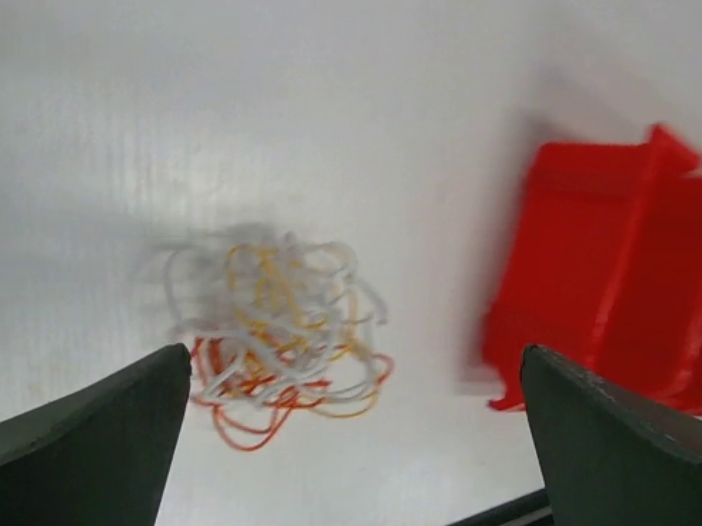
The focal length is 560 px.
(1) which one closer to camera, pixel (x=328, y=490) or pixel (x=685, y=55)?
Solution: Pixel (x=328, y=490).
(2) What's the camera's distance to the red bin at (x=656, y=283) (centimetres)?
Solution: 38.5cm.
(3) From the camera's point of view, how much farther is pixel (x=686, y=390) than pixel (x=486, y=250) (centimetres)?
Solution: 11.1cm.
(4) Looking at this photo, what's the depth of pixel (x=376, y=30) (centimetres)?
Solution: 27.7cm.
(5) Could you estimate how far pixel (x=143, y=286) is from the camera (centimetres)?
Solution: 23.5cm.
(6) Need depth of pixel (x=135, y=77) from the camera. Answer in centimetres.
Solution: 22.0cm.
